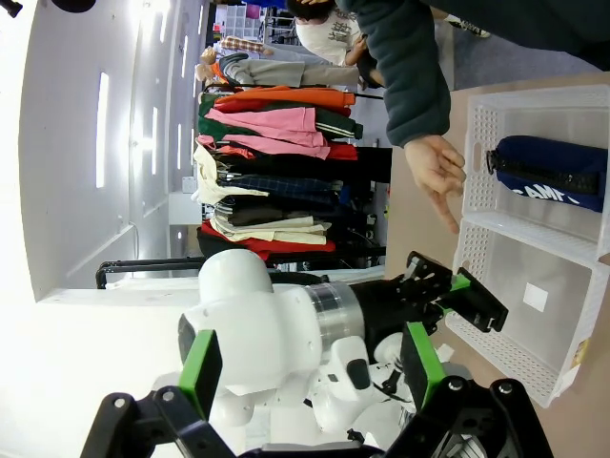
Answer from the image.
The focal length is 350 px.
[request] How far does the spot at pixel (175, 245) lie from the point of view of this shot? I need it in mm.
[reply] 5679mm
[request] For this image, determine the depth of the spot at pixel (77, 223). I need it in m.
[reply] 2.236m
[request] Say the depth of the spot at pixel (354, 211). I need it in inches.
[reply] 133.6in
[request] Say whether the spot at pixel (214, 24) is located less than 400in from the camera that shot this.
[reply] Yep
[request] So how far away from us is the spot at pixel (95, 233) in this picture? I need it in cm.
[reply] 258.6cm
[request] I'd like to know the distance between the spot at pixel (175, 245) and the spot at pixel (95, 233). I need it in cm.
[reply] 313.2cm
